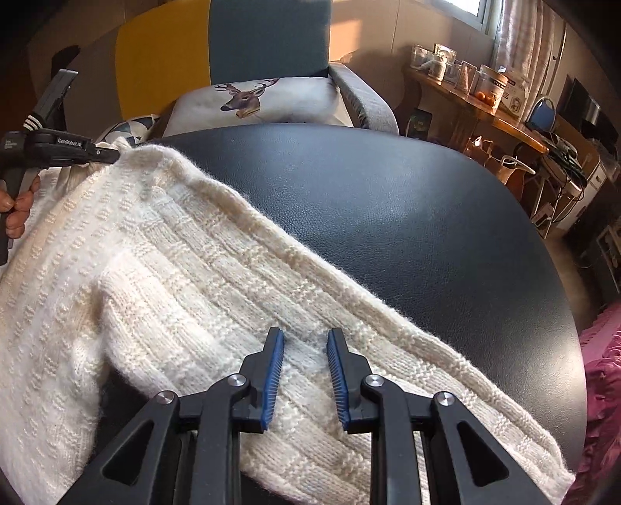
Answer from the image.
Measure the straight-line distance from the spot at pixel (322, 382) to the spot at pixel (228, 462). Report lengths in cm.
7.1 cm

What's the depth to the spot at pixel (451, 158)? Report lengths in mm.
243 mm

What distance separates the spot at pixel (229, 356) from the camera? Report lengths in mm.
114 mm

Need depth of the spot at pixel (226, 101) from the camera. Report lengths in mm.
463 mm

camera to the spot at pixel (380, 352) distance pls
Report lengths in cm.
11.9 cm

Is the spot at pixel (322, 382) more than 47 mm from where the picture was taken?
yes

